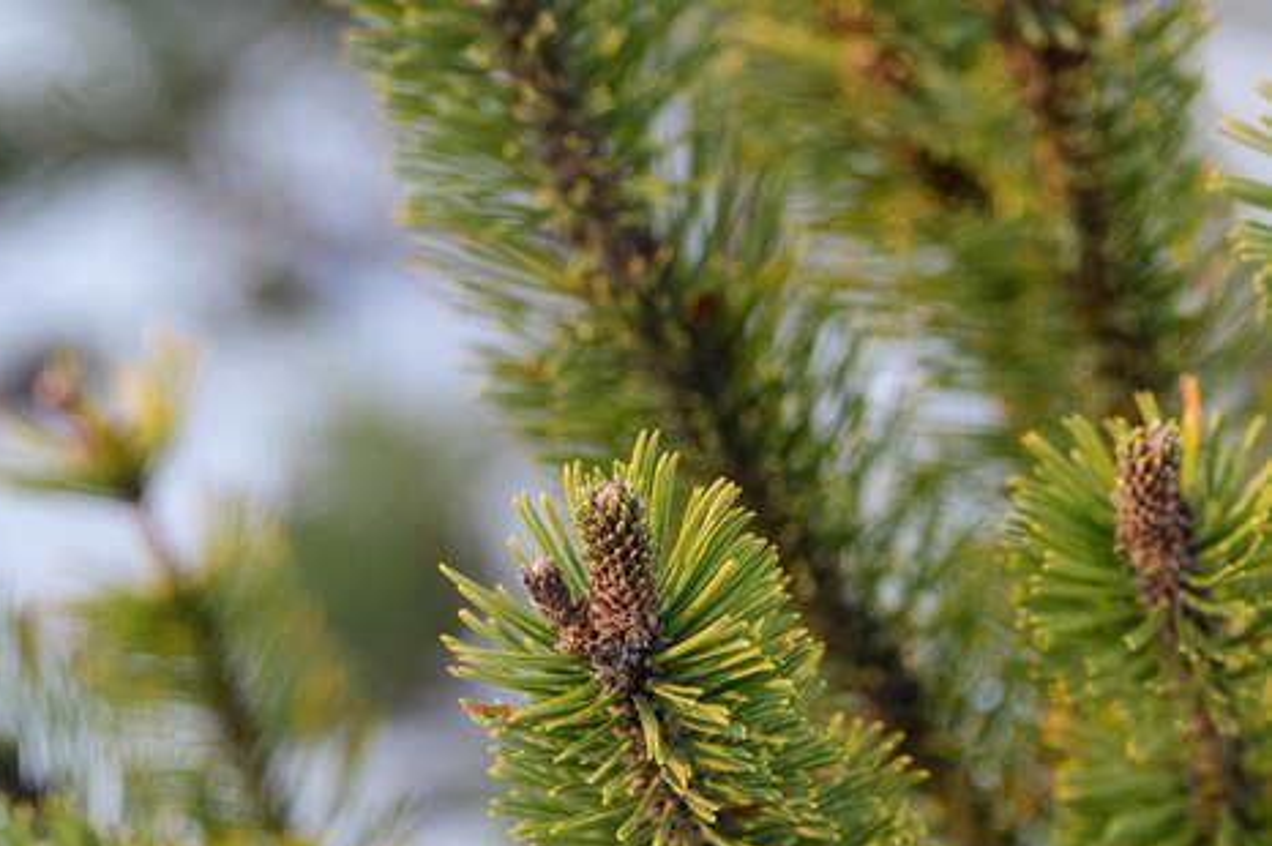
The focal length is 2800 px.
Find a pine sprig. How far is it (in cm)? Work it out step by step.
Pixel: (208, 609)
Opposite edges: (61, 369), (290, 828)
Size in the image = sqrt((290 - 61)^2 + (828 - 369)^2) = 513 px
Real size: about 8.0 cm
Depth = focal length * real size / size in the image = 2800 * 8.0 / 513 = 43.7 cm
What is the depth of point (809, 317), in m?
0.350
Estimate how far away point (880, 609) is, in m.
0.356
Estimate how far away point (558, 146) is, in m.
0.330
